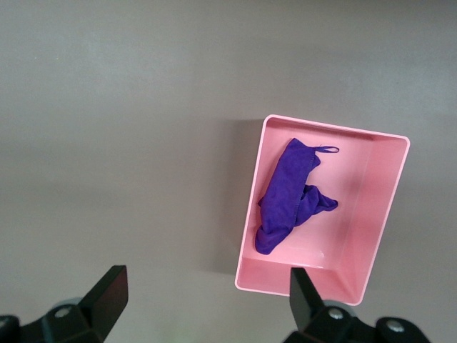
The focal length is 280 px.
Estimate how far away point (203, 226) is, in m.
0.592
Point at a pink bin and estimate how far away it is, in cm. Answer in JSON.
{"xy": [385, 214], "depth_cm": 47.2}
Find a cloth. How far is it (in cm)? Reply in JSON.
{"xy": [289, 196], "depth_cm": 52.9}
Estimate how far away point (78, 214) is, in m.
0.591
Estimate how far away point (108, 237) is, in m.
0.602
